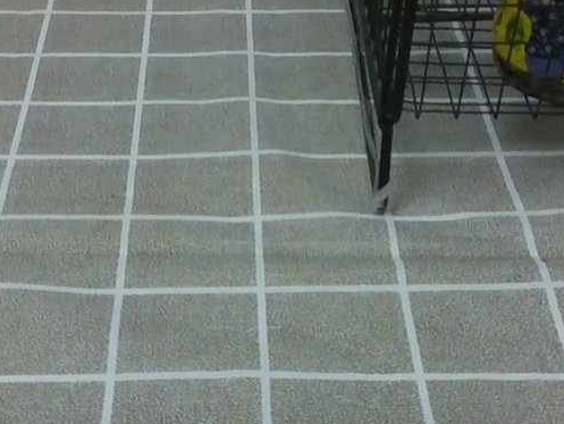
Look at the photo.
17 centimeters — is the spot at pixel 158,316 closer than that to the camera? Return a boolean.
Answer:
False
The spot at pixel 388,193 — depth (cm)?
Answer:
37.1 centimeters.
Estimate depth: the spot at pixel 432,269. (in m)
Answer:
0.355 meters.
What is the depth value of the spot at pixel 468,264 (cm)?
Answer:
35.8 centimeters.
